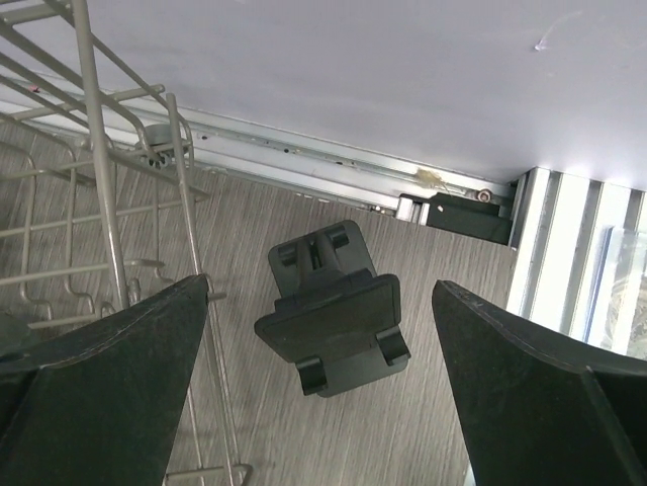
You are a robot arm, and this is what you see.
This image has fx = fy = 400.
Find the small black holder. Give the pixel, then the depth in centimetres. If something is missing from the image, reply "skip".
<333, 319>, 19 cm
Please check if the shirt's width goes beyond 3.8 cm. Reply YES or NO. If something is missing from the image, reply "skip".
skip
